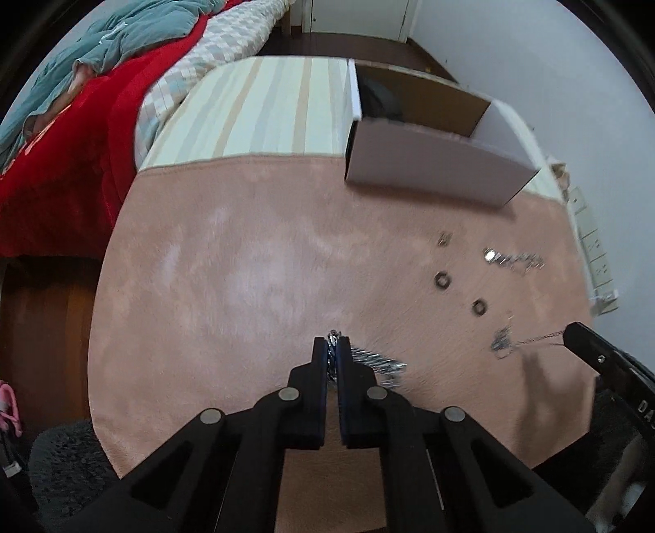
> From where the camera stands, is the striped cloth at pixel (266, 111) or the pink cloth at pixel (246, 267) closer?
The pink cloth.
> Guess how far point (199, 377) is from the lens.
About 15.0 centimeters.
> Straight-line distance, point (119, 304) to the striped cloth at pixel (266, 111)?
About 25.9 centimeters.
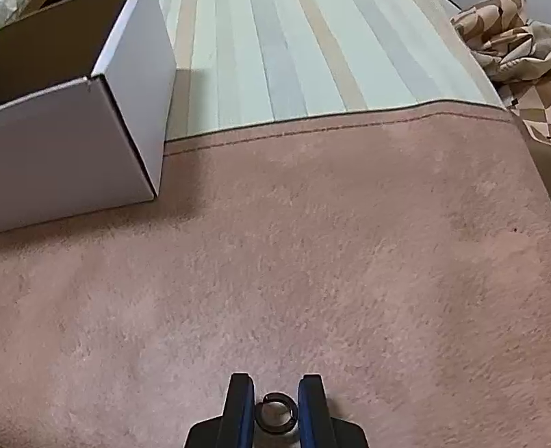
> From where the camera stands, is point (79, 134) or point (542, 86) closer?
Point (79, 134).
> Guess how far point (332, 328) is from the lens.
About 14.6 centimeters.
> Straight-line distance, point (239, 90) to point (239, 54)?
About 4.3 centimeters.
